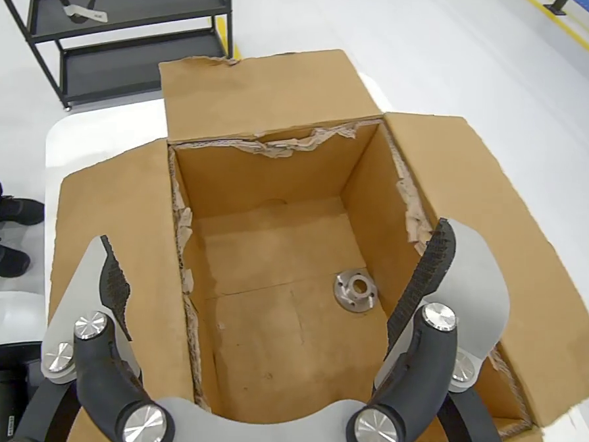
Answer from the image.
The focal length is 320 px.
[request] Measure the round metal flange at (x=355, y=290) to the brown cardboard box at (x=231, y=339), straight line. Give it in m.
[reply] 0.166 m
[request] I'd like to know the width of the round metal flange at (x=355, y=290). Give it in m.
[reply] 0.057 m
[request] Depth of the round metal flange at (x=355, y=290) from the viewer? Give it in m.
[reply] 0.410 m
